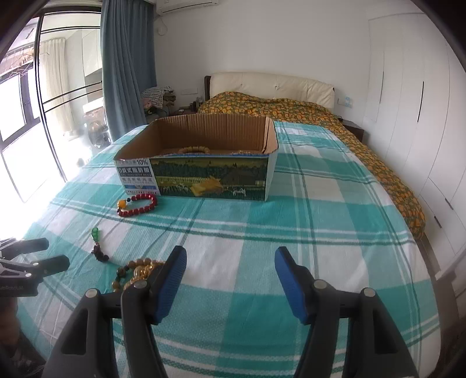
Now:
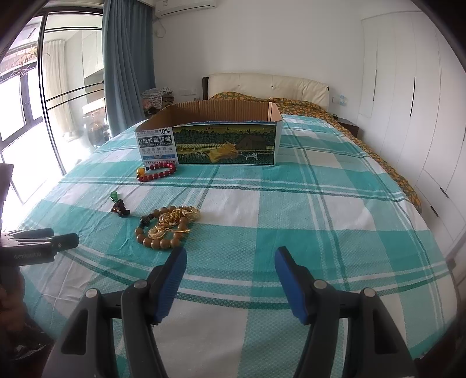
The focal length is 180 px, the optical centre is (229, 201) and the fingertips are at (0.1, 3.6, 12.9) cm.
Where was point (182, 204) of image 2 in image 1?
[158, 255]
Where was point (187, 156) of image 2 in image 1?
[169, 189]
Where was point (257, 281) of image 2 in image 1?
[224, 352]
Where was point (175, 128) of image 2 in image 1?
[152, 159]
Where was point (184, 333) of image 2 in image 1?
out of view
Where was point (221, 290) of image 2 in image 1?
[189, 356]
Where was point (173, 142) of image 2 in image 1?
[152, 173]
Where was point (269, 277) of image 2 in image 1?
[237, 349]
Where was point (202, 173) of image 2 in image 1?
[183, 211]
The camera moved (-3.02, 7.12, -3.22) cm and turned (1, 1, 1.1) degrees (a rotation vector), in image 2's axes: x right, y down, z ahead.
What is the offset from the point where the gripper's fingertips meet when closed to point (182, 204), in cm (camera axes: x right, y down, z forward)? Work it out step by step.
Same point in image 1: (158, 255)
Lens distortion: too large to triangulate
Depth by eye ≈ 24.6 cm
Right of the camera ≈ -6.6 cm
Down from the camera ≈ 0.5 cm
From the fingertips = (right, down, depth) − fingertips = (-6.6, 0.5, 24.6) − (0.1, 3.6, 12.9) = (-6.7, -3.1, 11.7) cm
Between the fingers? no
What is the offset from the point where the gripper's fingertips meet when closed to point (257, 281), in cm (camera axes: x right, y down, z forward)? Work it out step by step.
Same point in image 1: (224, 352)
Lens distortion: too large to triangulate
Depth by eye ≈ 15.5 cm
Right of the camera ≈ 2.6 cm
Down from the camera ≈ 7.5 cm
From the fingertips = (right, down, depth) − fingertips = (2.6, 7.5, 15.5) − (0.1, 3.6, 12.9) = (2.5, 3.9, 2.6) cm
Between the fingers? no
